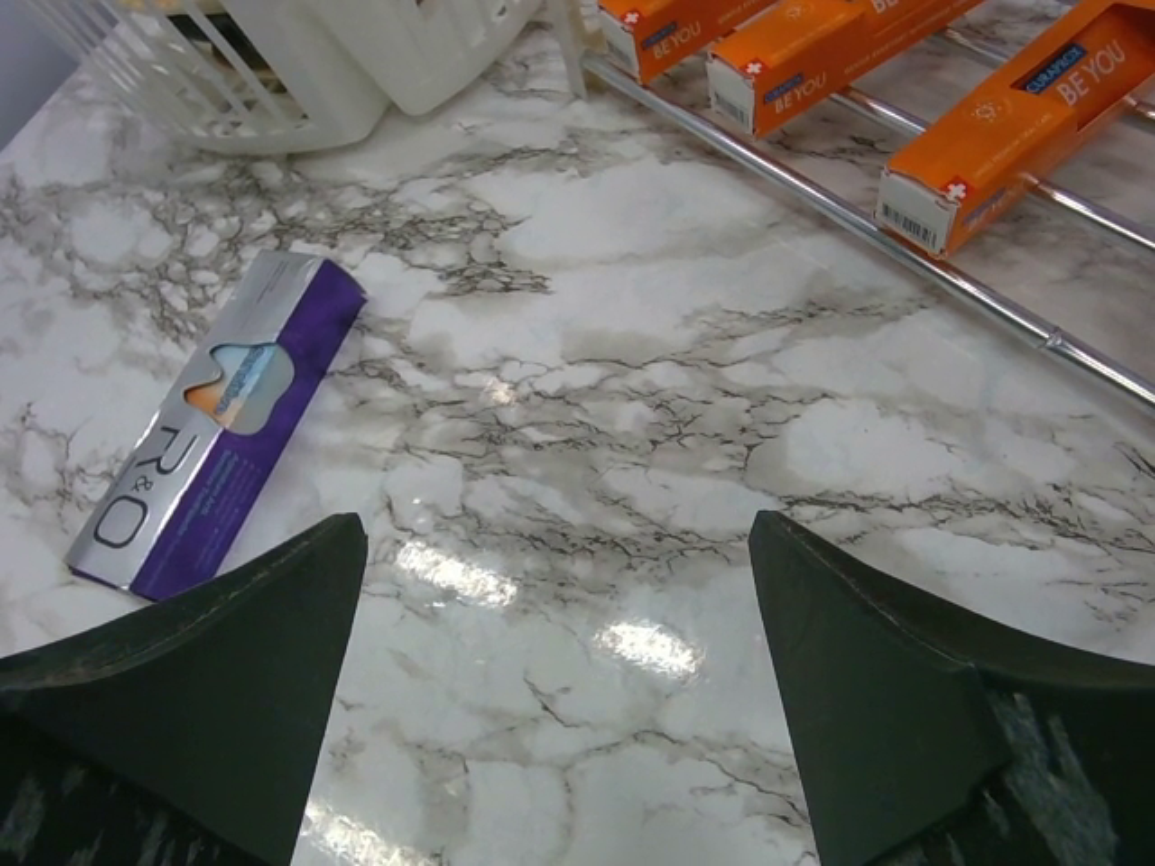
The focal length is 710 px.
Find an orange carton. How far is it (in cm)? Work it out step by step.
Pixel: (1069, 82)
Edges: (988, 77), (1058, 162)
Apparent size = √((1058 - 988)² + (162 - 77)²) = 110 px
Actual size ≈ 4.4 cm
Depth = focal length × actual size / apparent size = 710 × 4.4 / 110 = 28.4 cm
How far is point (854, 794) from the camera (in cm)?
9.3
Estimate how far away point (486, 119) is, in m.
0.447
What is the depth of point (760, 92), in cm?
31.7
